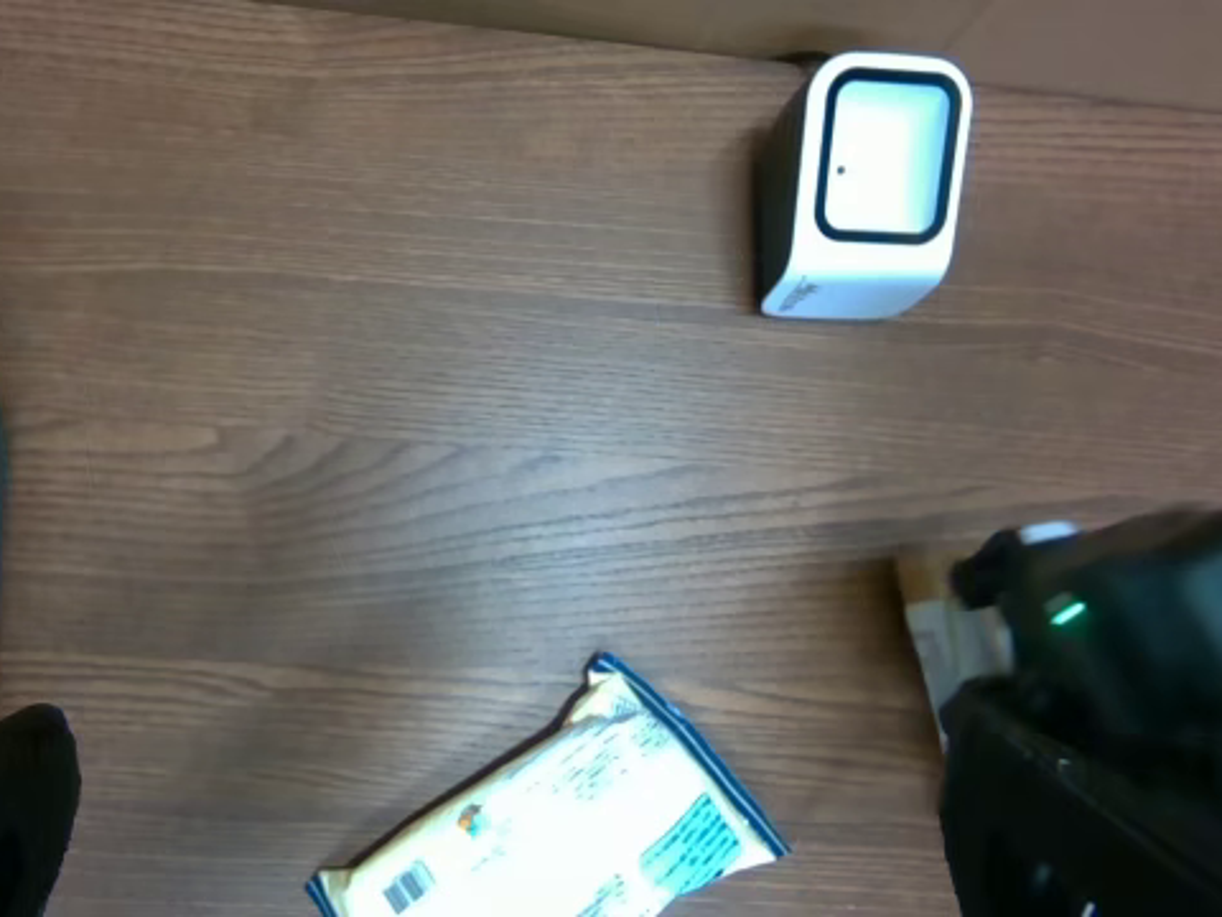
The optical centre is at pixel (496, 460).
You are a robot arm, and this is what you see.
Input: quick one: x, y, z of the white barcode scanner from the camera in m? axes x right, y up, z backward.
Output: 0.185, 0.155, -0.417
